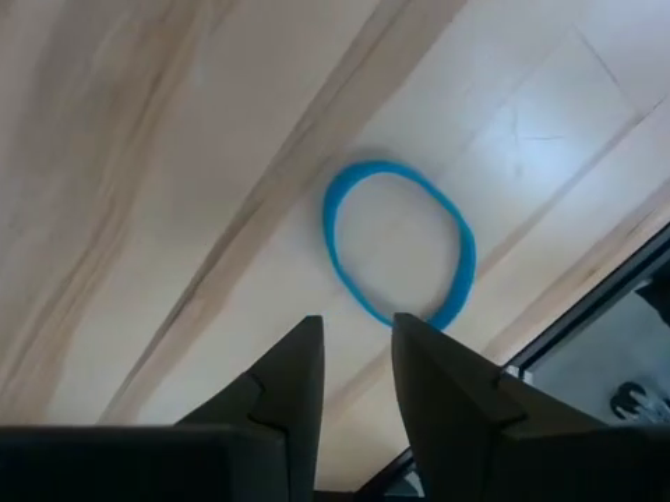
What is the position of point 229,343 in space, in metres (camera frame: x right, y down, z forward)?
(-0.036, 0.032, 0.152)

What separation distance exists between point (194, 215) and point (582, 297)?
0.578ft

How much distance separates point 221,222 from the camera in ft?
0.400

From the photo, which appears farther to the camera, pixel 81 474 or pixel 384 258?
pixel 384 258

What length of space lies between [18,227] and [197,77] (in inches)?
2.20

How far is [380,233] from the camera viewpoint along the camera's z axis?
144 mm

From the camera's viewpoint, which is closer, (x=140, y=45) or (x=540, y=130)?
(x=140, y=45)

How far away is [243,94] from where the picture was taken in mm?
103

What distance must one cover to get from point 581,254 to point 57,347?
19.4 centimetres

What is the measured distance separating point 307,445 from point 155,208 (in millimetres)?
71

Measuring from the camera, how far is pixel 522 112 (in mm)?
133

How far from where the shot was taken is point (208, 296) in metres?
0.137

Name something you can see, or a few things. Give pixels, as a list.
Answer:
- blue rubber band (399, 251)

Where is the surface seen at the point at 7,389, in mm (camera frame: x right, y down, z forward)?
(-100, 42, 133)

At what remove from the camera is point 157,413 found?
0.162 m

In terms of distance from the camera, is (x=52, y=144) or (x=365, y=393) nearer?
(x=52, y=144)

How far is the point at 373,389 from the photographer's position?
0.200 m

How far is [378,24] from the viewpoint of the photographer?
0.340 feet
